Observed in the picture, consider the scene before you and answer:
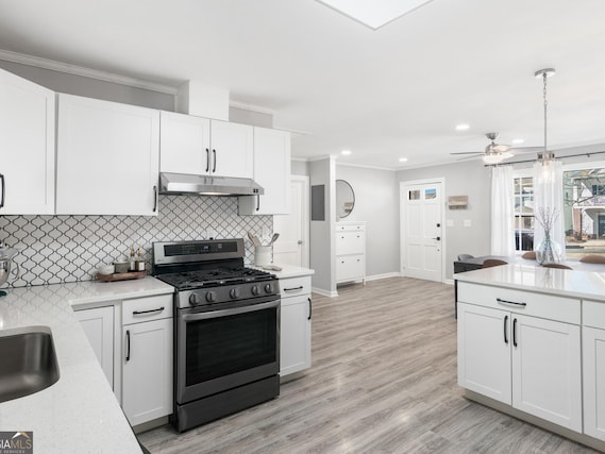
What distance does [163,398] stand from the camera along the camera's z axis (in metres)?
2.33

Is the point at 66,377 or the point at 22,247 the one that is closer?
the point at 66,377

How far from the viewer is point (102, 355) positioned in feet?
6.99

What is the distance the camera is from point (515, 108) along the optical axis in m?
3.68

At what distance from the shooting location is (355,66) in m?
2.63

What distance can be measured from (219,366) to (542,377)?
6.81 feet

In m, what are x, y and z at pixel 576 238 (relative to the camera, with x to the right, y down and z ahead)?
(4.25, 0.18, 5.53)

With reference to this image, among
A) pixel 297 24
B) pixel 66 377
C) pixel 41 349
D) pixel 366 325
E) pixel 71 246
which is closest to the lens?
pixel 66 377

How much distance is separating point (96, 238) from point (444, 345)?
3475 mm

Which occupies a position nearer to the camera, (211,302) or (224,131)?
(211,302)

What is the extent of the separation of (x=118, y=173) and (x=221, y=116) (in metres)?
0.96

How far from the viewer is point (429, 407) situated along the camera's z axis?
8.54 feet

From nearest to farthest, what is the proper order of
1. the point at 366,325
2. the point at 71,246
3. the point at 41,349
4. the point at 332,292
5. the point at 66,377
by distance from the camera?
the point at 66,377, the point at 41,349, the point at 71,246, the point at 366,325, the point at 332,292

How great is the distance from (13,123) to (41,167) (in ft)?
0.95

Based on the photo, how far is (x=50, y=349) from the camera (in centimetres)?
150

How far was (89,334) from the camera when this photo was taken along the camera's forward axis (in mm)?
2070

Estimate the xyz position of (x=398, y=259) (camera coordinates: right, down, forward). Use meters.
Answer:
(2.19, 0.75, 8.19)

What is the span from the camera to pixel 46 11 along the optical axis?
1.93 m

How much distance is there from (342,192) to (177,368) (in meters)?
5.35

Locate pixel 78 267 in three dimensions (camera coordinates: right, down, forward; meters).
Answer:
(-1.61, 0.29, 2.59)

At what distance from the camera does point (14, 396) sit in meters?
1.41

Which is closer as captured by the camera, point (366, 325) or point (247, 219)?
point (247, 219)

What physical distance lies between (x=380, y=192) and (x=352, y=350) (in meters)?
4.77
